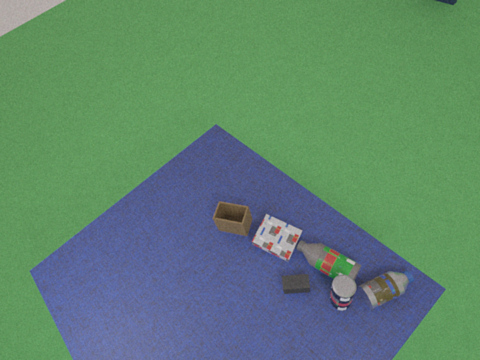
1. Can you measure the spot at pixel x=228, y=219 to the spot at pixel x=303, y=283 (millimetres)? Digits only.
315
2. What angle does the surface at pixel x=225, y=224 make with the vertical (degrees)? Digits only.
1
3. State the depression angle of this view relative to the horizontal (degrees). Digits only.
54
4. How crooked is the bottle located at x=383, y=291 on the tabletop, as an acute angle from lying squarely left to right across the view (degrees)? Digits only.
22
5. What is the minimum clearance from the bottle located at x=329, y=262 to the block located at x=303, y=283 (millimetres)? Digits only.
28
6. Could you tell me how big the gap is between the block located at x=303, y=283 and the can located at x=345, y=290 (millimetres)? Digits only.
52
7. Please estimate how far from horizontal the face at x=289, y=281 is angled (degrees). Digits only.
0
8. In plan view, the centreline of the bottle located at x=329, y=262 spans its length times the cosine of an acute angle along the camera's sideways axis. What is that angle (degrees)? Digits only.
36
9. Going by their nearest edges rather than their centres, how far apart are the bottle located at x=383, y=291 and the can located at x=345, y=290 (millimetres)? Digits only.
26
